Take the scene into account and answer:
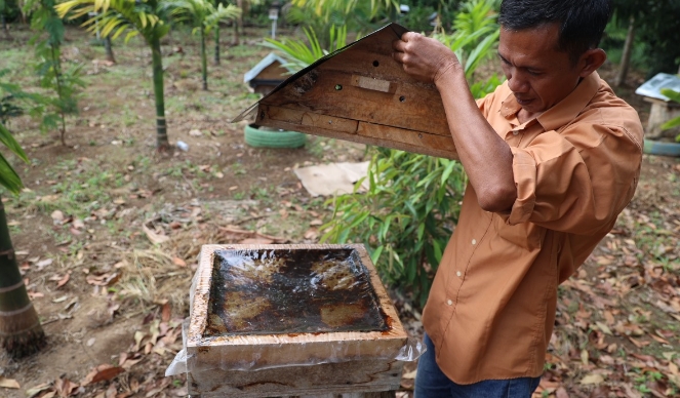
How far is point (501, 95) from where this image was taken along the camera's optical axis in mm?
1717

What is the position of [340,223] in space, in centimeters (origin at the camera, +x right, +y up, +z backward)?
(0, -16, -319)

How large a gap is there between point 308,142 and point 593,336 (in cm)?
444

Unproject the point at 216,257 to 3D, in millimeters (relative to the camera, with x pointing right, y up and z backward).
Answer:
(-487, -234, -1868)

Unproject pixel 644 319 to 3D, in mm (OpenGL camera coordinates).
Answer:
(2345, -928, -3631)

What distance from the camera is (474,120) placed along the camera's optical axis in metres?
1.29

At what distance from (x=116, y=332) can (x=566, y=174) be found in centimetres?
301

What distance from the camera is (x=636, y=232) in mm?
4809

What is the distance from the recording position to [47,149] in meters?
5.70

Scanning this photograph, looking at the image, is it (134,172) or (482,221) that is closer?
(482,221)

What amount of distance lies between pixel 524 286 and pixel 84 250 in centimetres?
365

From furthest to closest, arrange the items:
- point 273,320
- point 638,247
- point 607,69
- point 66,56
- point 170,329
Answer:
point 607,69
point 66,56
point 638,247
point 170,329
point 273,320

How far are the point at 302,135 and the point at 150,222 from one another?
2.68m

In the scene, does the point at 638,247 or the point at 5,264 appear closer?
the point at 5,264

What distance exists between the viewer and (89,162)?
5477 millimetres

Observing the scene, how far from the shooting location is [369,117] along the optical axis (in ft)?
5.42

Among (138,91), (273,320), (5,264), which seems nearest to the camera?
(273,320)

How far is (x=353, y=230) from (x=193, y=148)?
12.0 feet

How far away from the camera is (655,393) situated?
2.94m

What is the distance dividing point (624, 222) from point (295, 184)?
141 inches

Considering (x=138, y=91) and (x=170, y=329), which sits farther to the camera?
(x=138, y=91)

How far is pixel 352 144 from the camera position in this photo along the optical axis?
6828 millimetres

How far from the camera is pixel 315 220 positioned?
4.66m
